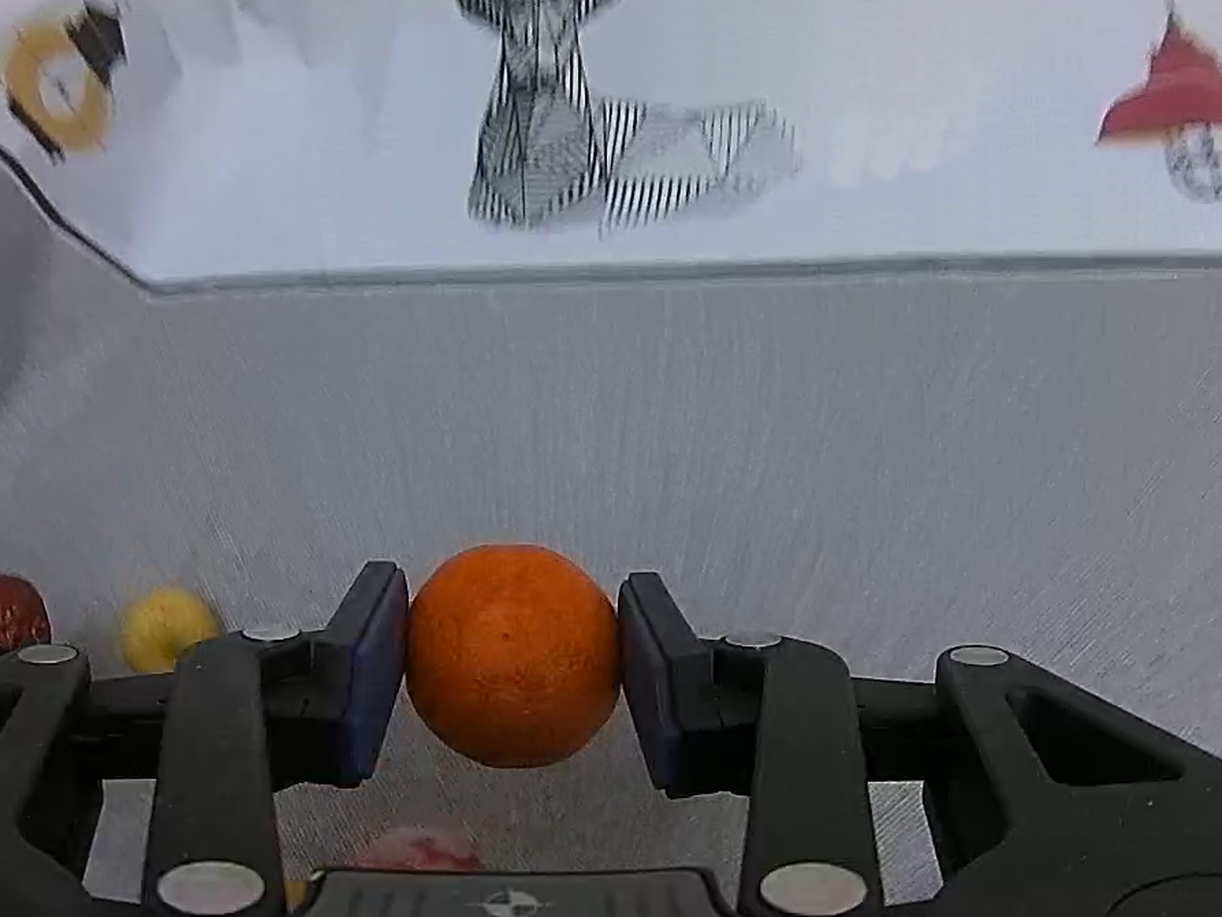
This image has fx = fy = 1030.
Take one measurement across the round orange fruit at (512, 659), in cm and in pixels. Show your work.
Physical span ≈ 3.2 cm
Edge pixels: (512, 544), (512, 767)
Span in pixels = 767 − 544 = 223 px
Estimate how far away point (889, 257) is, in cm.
31.5
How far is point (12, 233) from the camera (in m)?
0.362
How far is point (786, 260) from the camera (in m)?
0.326
